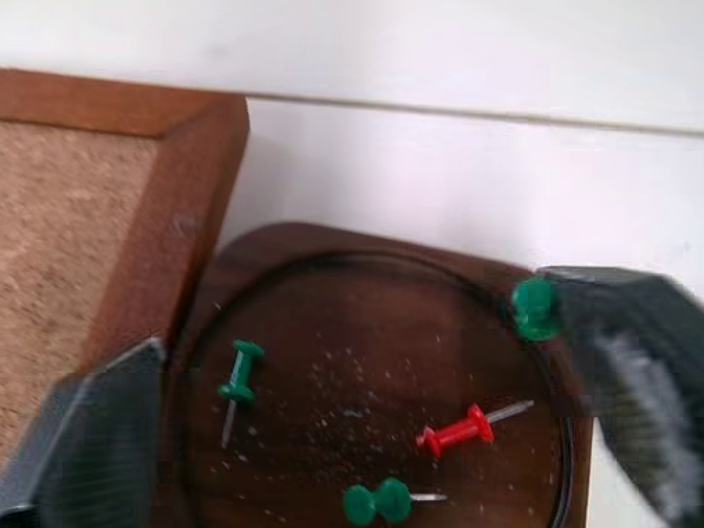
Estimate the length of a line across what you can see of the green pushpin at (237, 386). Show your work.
Real size ≈ 2.5 cm
Edge pixels: (224, 448), (247, 341)
Size in pixels = sqrt((247 - 224)^2 + (448 - 341)^2) = 109 px
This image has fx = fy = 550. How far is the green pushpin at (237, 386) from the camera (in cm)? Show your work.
Depth = focal length * real size / size in pixels = 550 * 2.5 / 109 = 12.6 cm
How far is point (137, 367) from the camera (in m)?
0.095
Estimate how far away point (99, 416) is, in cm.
7.7
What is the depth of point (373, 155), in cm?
15.8
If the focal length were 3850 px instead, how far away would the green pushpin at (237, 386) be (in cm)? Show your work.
Depth = focal length * real size / size in pixels = 3850 * 2.5 / 109 = 88.3 cm
